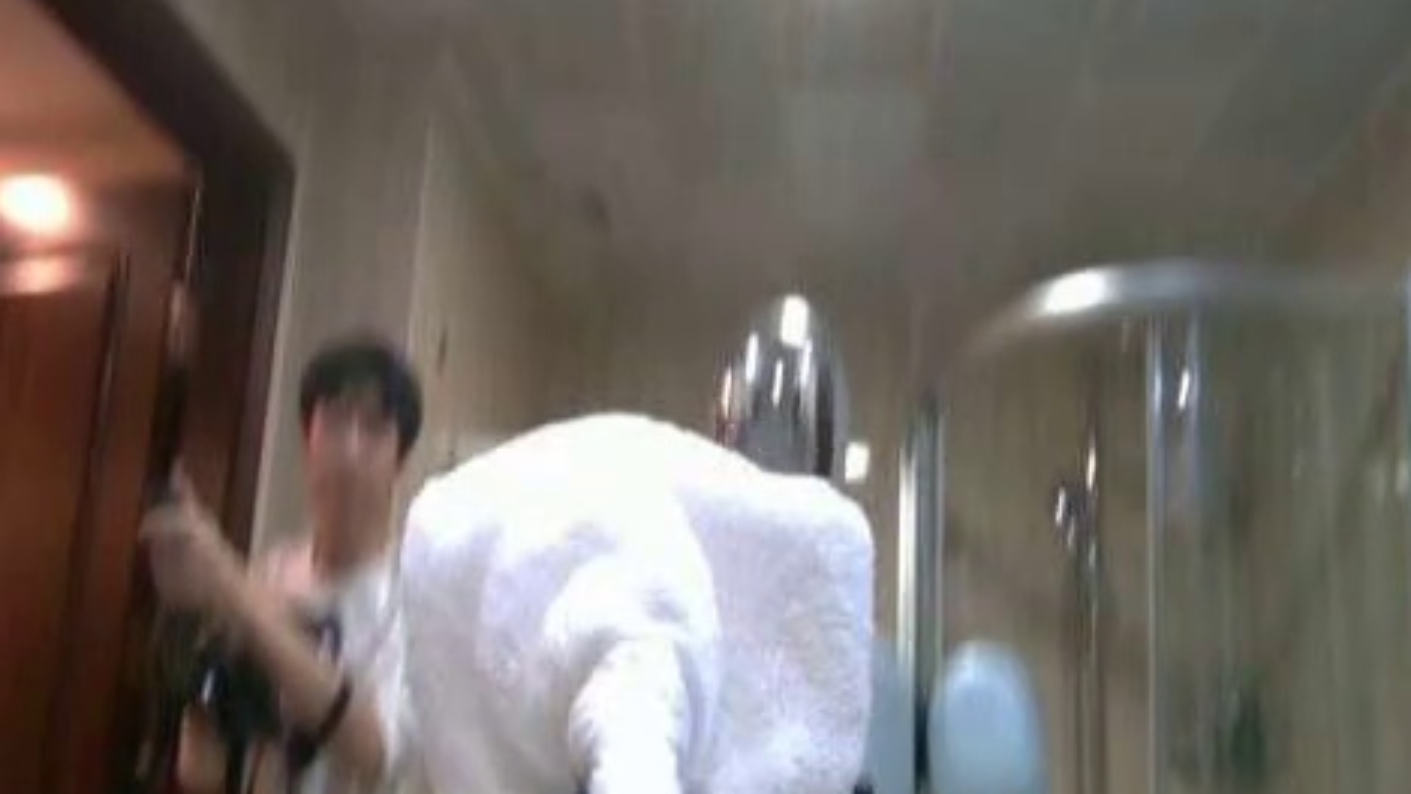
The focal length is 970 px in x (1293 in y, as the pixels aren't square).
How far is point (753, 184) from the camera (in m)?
2.319
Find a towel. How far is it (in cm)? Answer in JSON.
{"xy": [648, 587], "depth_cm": 19.1}
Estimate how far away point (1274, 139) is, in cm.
204.0
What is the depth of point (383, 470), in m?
1.501
